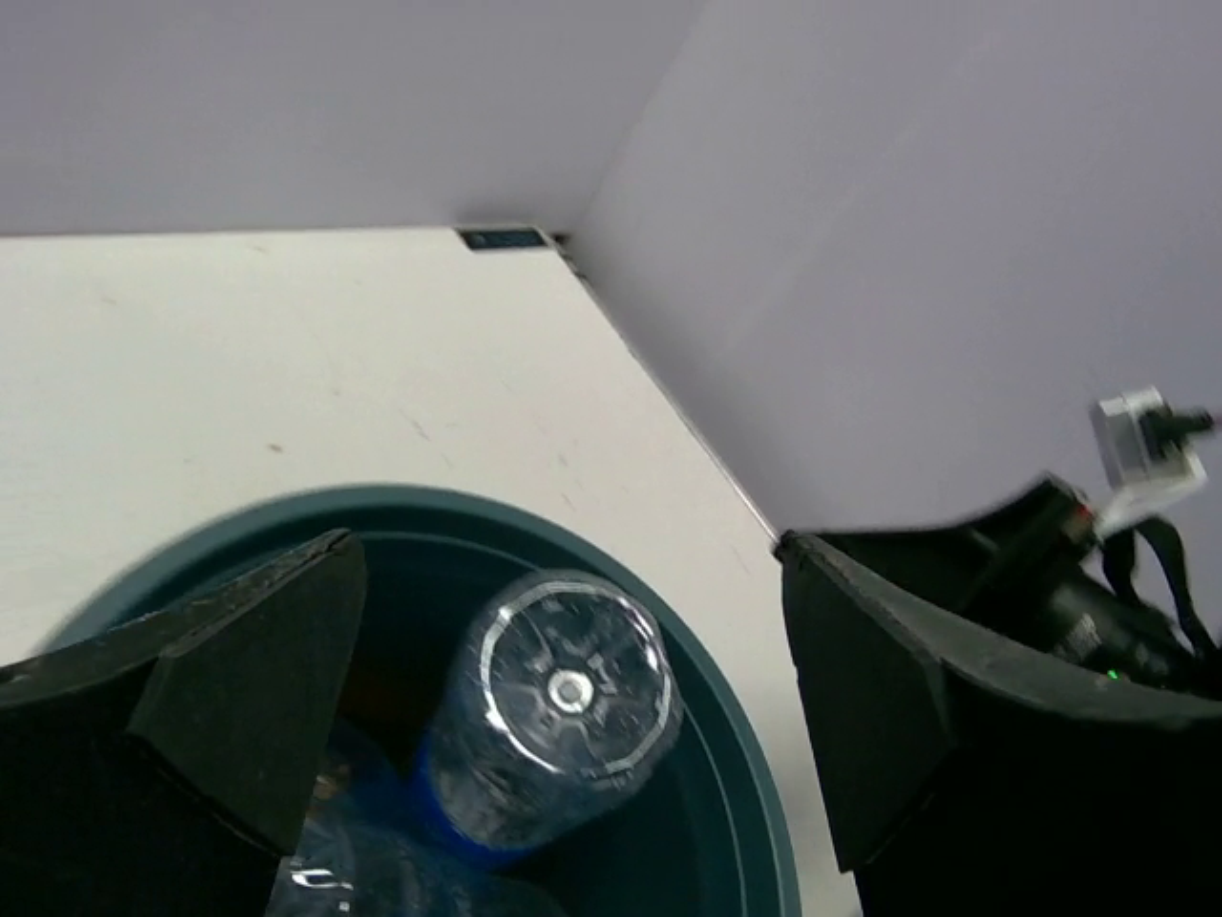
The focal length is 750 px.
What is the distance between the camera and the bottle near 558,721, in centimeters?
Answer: 19.5 centimeters
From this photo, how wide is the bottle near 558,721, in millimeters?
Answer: 58 millimeters
